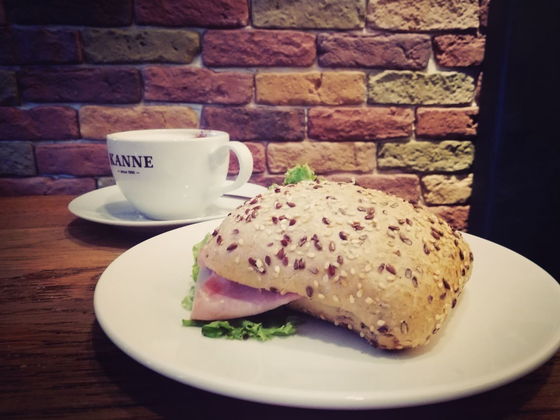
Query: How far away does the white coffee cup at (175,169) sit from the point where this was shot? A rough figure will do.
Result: About 41 cm.
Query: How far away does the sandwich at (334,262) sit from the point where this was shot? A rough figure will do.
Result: About 29 cm.
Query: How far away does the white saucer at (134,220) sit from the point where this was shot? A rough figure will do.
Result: About 41 cm.
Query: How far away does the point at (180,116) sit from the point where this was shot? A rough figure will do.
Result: About 53 cm.
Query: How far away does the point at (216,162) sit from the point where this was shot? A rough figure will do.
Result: About 43 cm.
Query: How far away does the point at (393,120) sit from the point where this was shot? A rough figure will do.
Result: About 55 cm.
